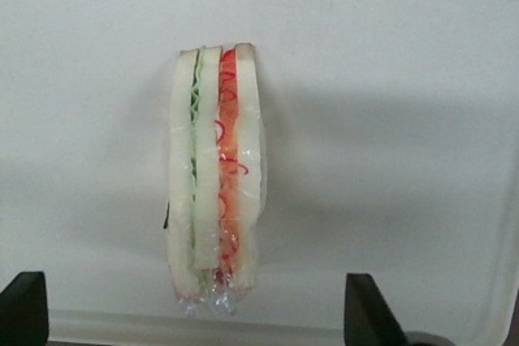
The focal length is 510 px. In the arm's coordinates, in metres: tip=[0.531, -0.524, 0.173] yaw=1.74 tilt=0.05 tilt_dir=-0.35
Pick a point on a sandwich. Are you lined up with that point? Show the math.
Sandwich: at (215, 181)
Spot straight below the gripper: (217, 179)
Gap right in the picture ≈ -0.002 m
Gap up in the picture ≈ -0.001 m
Picture right, in the arm's axes = (cos(yaw), sin(yaw)) = (cos(1.74), sin(1.74)) = (-0.168, 0.986)
Picture up, in the arm's axes = (-sin(yaw), cos(yaw)) = (-0.986, -0.168)
Move = gap right × picture right + gap up × picture up = -0.002 × (-0.168, 0.986) + (-0.001) × (-0.986, -0.168) = (0.001, -0.002) m
Target = tip + move = (0.531, -0.524) + (0.001, -0.002) = (0.532, -0.526) m
Distance to move = √(0.001² + (-0.002)²) = 0.002 m
Lined up (within 0.02 m)? 0.002 < 0.02, so yes
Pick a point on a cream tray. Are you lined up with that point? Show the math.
Cream tray: at (53, 98)
Spot straight below the gripper: (217, 179)
Gap right in the picture ≈ -0.109 m
Gap up in the picture ≈ 0.031 m
Picture right, in the arm's axes = (cos(yaw), sin(yaw)) = (cos(1.74), sin(1.74)) = (-0.168, 0.986)
Picture up, in the arm's axes = (-sin(yaw), cos(yaw)) = (-0.986, -0.168)
Move = gap right × picture right + gap up × picture up = -0.109 × (-0.168, 0.986) + 0.031 × (-0.986, -0.168) = (-0.012, -0.113) m
Target = tip + move = (0.531, -0.524) + (-0.012, -0.113) = (0.519, -0.637) m
Distance to move = √((-0.012)² + (-0.113)²) = 0.114 m
Lined up (within 0.02 m)? 0.114 ≥ 0.02, so no
